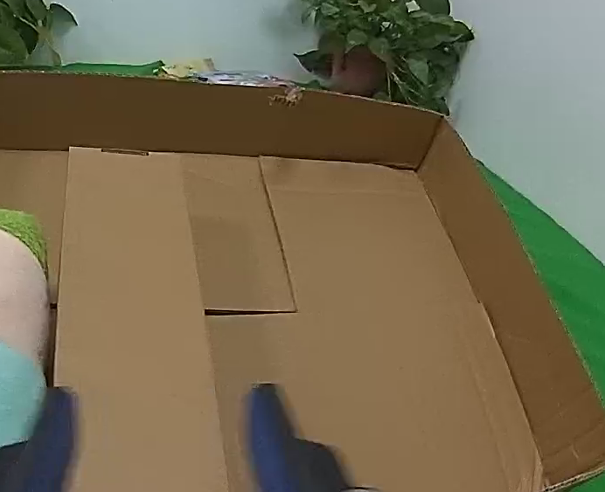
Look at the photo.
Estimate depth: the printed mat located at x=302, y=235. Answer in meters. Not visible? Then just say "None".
None
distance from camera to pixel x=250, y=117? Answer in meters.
0.461
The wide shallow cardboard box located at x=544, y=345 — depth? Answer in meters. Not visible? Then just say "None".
0.370
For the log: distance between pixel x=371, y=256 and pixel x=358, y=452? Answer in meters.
0.172
